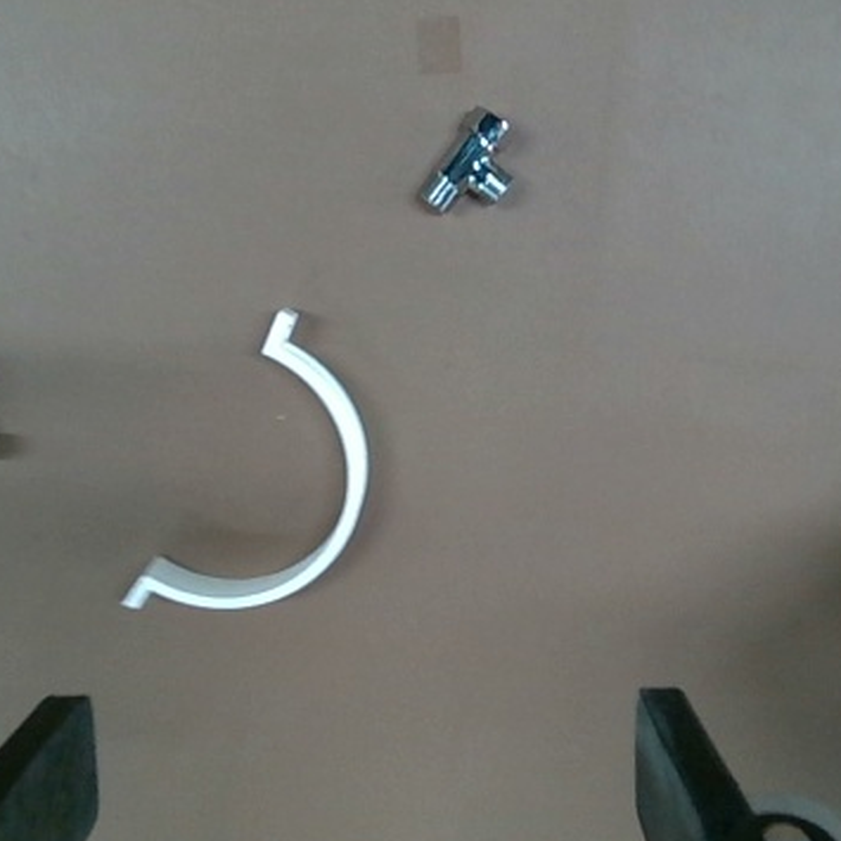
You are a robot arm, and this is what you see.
Relative to where the gripper currently aims, the metal fitting seen at [472, 171] lies 33 mm to the right and 137 mm up.
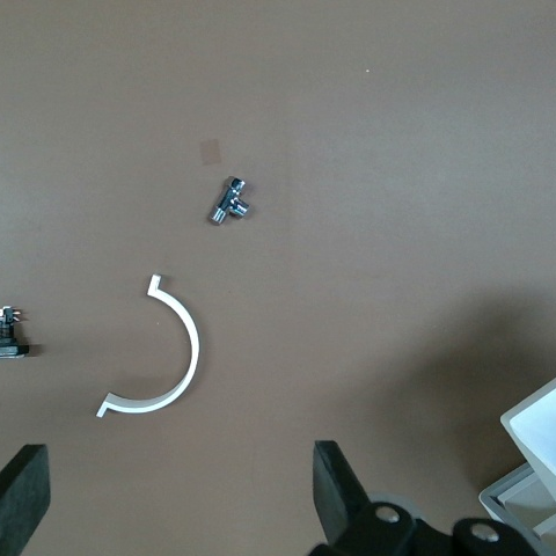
Relative to where the gripper currently aims, the metal fitting seen at [229, 203] lies 31 mm to the right and 125 mm up.
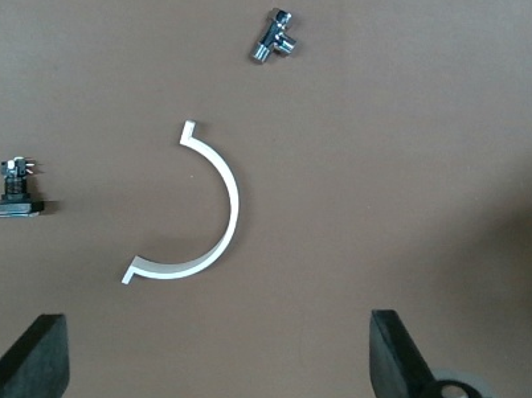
Relative to where the gripper currently aims, the metal fitting seen at [274, 39] lies 31 mm to the right and 125 mm up.
